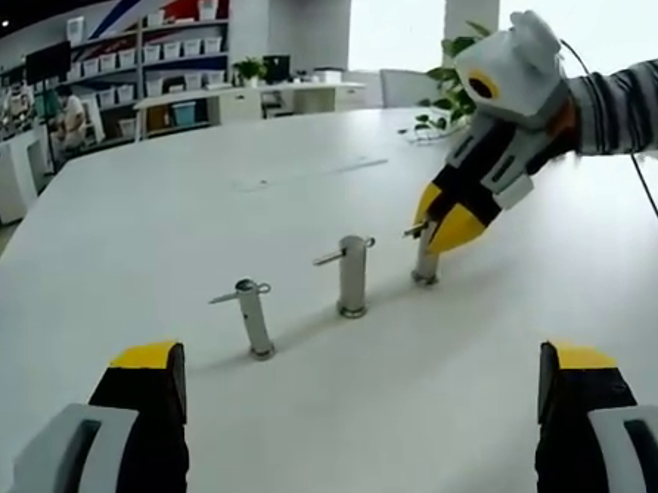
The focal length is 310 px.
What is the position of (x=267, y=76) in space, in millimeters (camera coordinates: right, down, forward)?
(-774, -2013, 3302)

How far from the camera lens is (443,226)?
9.04 inches

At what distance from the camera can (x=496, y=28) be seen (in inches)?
75.46

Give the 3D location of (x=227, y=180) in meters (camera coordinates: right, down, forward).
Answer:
(-0.175, -0.109, 0.509)

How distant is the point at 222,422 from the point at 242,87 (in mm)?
3264

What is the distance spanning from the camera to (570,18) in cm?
137.3

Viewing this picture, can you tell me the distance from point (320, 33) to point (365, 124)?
186.55 inches

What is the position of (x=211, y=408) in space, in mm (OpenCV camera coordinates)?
(-76, 104, 171)

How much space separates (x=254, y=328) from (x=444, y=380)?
13.0cm

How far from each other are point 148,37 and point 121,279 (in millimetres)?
5390

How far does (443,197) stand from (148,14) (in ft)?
19.56

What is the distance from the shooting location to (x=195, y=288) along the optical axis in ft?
0.89

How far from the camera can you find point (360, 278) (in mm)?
228

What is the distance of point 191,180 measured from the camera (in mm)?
512

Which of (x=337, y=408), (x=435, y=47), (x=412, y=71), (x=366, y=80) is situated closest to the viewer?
(x=337, y=408)

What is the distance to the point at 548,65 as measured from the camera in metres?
0.14

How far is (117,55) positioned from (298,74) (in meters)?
3.00

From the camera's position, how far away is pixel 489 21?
194.6cm

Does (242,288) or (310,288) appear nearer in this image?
(242,288)

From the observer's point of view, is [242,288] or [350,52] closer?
[242,288]

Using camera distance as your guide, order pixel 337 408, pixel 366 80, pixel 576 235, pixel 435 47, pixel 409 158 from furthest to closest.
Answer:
pixel 366 80
pixel 435 47
pixel 409 158
pixel 576 235
pixel 337 408

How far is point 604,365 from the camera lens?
66 mm

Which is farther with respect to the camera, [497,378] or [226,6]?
[226,6]
